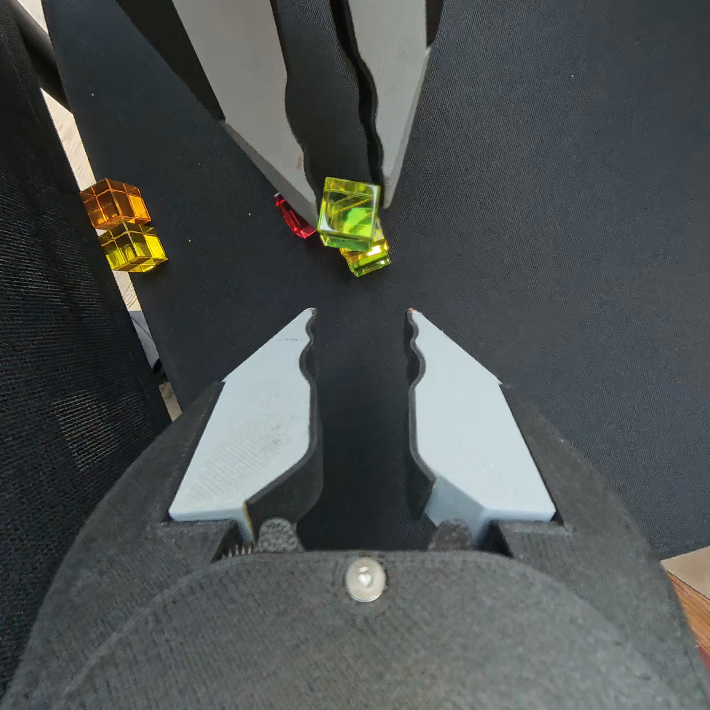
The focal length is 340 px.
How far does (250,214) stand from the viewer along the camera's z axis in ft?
0.747

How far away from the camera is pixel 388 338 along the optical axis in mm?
221

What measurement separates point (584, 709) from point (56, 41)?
1.277ft

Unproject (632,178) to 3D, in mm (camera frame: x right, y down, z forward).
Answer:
(160, -102, 189)

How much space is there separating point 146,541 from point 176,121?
0.868ft

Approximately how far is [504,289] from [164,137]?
0.810ft

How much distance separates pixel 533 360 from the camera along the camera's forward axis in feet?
0.679

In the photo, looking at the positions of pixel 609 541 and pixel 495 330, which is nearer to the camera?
pixel 609 541

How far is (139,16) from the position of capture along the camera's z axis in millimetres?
87

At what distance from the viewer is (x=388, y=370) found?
223mm

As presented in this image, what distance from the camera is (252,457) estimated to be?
0.074 m

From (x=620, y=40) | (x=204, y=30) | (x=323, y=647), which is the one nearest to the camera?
(x=323, y=647)

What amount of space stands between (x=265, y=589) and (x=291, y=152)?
0.435 ft

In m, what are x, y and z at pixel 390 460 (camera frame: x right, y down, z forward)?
(0.023, 0.070, 0.227)

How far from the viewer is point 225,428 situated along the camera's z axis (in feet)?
0.264

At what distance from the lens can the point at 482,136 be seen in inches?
7.75

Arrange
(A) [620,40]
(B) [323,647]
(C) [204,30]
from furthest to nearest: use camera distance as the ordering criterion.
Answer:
(A) [620,40] > (C) [204,30] > (B) [323,647]

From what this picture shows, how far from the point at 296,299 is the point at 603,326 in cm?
19.2

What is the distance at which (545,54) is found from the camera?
0.611 feet

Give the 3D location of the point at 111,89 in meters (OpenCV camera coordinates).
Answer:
(-0.165, -0.180, 0.229)

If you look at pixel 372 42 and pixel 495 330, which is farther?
pixel 495 330

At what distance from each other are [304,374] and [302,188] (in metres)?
0.082

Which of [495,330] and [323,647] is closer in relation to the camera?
[323,647]
